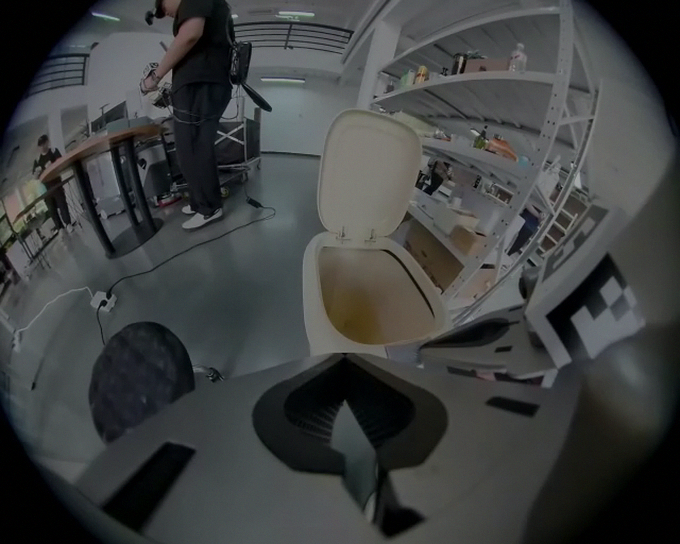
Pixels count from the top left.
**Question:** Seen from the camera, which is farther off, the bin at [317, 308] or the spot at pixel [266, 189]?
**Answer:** the spot at pixel [266, 189]

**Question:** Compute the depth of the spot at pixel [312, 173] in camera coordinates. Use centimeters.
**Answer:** 245 cm

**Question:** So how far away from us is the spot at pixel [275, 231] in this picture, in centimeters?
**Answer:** 101 cm

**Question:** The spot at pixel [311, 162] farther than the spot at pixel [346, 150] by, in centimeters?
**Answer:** 324 cm

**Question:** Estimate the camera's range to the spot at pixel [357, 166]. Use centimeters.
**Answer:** 25 cm

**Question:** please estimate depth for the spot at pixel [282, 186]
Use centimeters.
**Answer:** 173 cm

